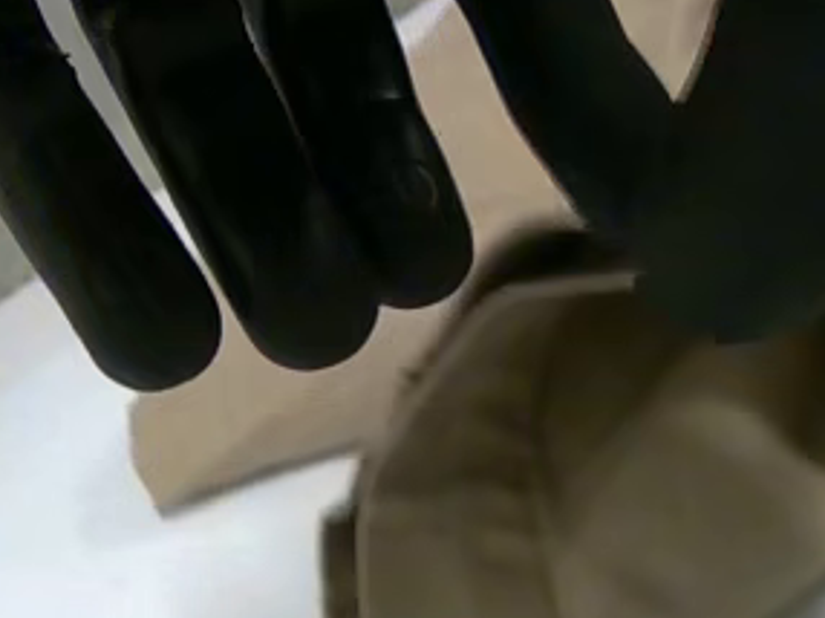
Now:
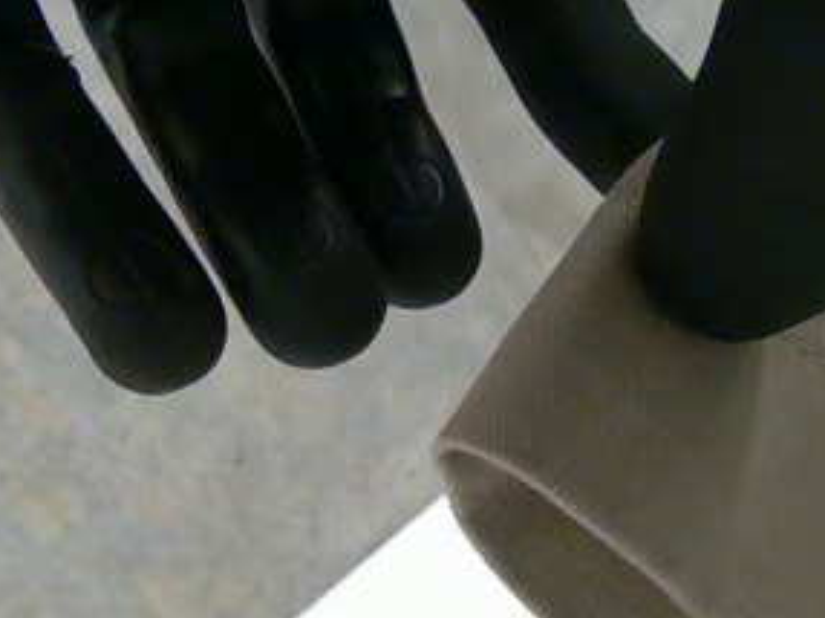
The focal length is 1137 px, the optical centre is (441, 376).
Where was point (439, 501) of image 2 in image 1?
hidden
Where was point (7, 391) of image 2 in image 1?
out of view
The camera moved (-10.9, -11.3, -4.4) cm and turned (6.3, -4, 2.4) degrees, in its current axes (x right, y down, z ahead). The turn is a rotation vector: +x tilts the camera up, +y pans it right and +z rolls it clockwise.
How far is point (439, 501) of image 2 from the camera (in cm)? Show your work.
In image 1: hidden, so can't triangulate
Depth: about 72.3 cm
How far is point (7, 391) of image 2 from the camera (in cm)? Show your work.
In image 1: out of view, so can't triangulate
Depth: about 61.6 cm
